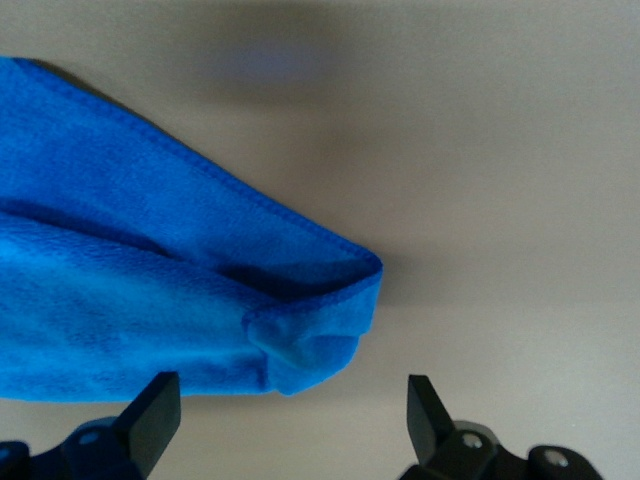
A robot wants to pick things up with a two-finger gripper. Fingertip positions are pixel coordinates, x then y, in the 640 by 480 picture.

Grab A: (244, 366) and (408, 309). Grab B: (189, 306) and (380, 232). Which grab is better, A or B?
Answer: A

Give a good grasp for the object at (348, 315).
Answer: [[247, 356], [396, 314]]

